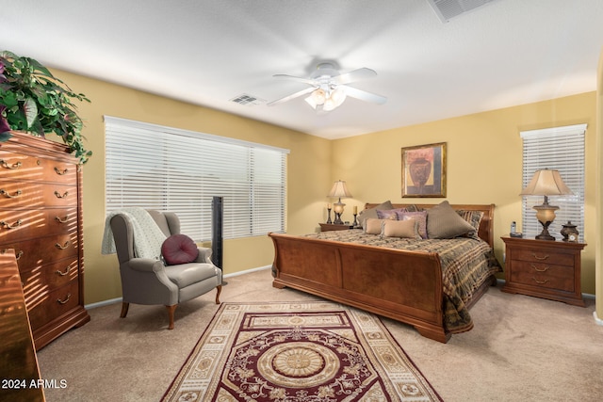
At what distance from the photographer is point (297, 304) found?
128 inches

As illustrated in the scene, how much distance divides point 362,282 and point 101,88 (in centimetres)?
363

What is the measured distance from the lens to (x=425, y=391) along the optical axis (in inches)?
70.3

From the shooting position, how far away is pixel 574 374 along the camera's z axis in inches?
76.8

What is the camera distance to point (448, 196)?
458cm

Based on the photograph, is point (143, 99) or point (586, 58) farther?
point (143, 99)

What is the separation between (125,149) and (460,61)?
381cm

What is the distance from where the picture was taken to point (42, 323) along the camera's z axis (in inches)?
88.4

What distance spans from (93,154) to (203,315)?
2167mm

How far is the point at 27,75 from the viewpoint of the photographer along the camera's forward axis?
198cm

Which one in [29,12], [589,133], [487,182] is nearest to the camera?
[29,12]

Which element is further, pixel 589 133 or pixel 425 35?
pixel 589 133

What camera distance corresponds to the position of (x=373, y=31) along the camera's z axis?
7.45 feet

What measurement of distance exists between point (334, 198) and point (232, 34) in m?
4.23

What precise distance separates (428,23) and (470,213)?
115 inches

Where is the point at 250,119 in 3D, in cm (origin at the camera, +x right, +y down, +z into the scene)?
(-85, -136, 469)

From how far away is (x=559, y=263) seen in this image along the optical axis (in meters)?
3.30

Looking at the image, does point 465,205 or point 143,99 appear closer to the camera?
point 143,99

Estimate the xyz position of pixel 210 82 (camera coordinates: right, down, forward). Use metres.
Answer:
(-1.05, -1.37, 3.27)

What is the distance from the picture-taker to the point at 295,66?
285 centimetres

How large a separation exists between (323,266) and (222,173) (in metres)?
2.18

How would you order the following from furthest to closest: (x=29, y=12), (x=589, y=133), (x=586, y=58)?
(x=589, y=133)
(x=586, y=58)
(x=29, y=12)

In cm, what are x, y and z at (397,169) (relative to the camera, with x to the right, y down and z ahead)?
(174, -57, 514)
